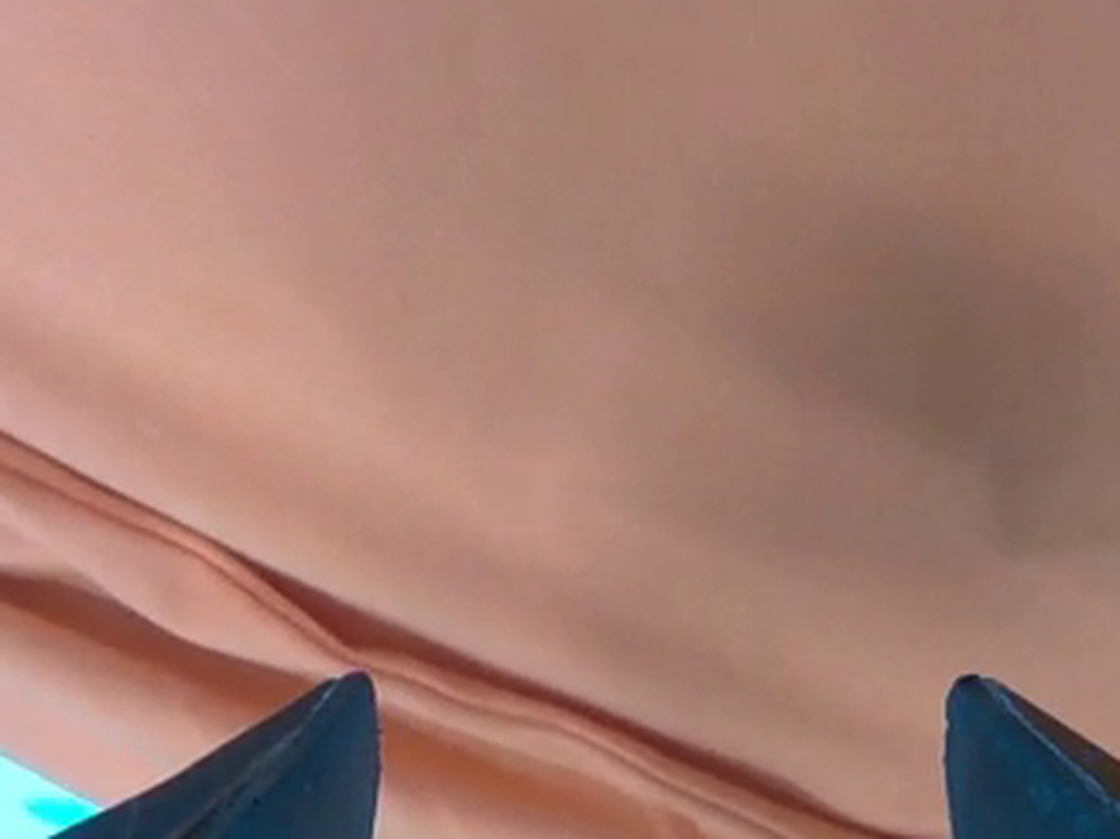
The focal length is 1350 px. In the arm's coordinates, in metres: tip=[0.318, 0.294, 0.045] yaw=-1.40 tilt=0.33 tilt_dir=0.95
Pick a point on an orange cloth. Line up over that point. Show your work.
Orange cloth: at (669, 234)
Spot straight below the gripper: (725, 522)
Gap right in the picture ≈ -0.006 m
Gap up in the picture ≈ 0.040 m
Picture right, in the arm's axes = (cos(yaw), sin(yaw)) = (cos(-1.40), sin(-1.40)) = (0.170, -0.985)
Picture up, in the arm's axes = (-sin(yaw), cos(yaw)) = (0.985, 0.170)
Move = gap right · picture right + gap up · picture up = -0.006 · (0.170, -0.985) + 0.040 · (0.985, 0.170) = (0.038, 0.013) m
Target = tip + move = (0.318, 0.294) + (0.038, 0.013) = (0.356, 0.307) m
Distance to move = √(0.038² + 0.013²) = 0.040 m
Lined up to begin with (within 0.02 m)? 0.040 ≥ 0.02, so no
